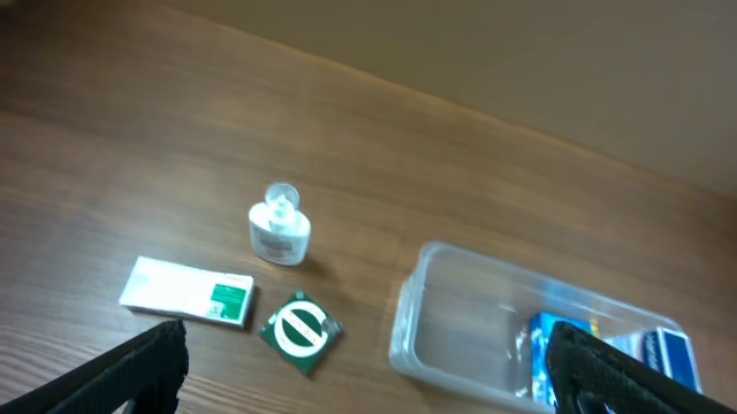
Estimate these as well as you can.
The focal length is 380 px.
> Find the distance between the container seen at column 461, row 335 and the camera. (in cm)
45.6 cm
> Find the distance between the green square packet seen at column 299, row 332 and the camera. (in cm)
39.0 cm
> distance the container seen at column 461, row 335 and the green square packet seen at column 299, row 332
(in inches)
7.8 in
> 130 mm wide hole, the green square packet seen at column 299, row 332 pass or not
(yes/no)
Yes
